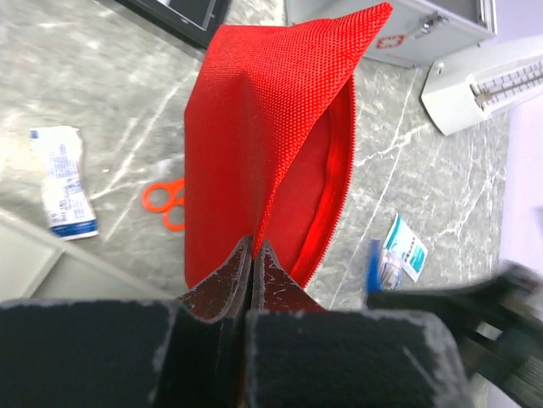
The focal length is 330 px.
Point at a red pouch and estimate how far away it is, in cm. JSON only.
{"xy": [270, 115], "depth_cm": 12.0}
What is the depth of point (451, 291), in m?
0.25
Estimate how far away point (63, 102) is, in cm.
25.1
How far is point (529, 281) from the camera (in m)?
0.22
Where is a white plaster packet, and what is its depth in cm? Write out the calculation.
Position in the image: (57, 144)
Edges: (53, 126), (75, 238)
Size in pixels = √((75 − 53)² + (238 − 126)²) = 114 px
Real size ≈ 8.3 cm
Distance = focal length × real size / size in pixels = 330 × 8.3 / 114 = 24.0 cm
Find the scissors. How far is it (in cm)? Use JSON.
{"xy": [174, 187], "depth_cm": 29.7}
